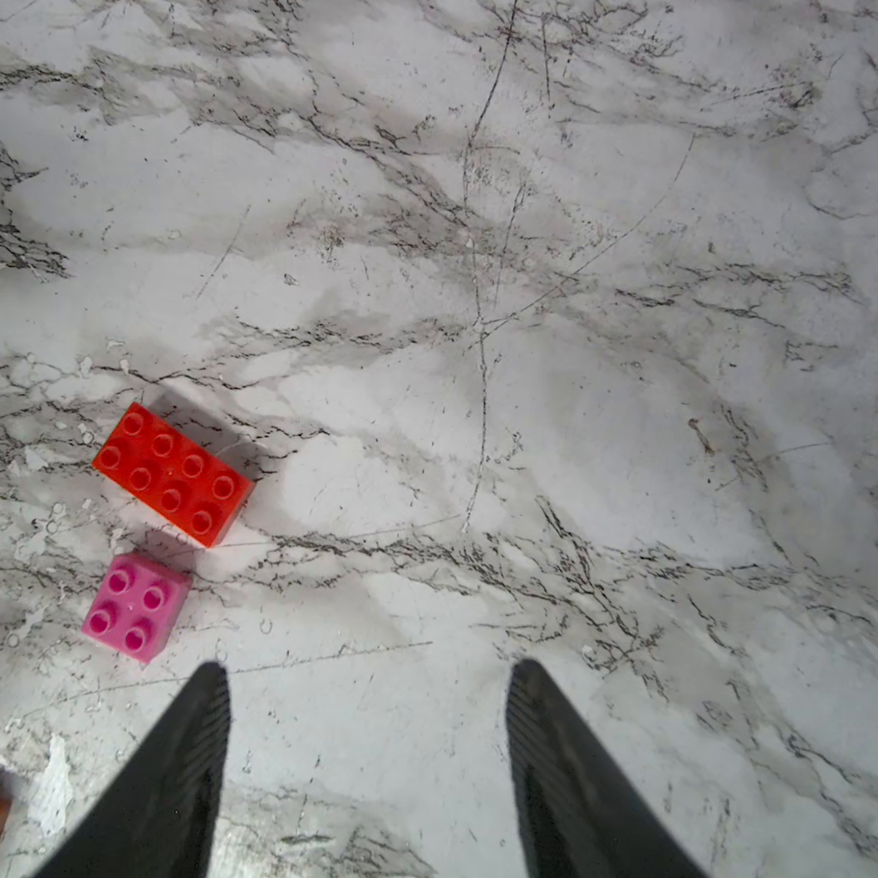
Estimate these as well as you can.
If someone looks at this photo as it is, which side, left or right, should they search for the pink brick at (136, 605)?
left
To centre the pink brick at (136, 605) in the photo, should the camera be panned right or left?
left
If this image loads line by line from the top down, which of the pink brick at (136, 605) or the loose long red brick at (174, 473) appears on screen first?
the loose long red brick
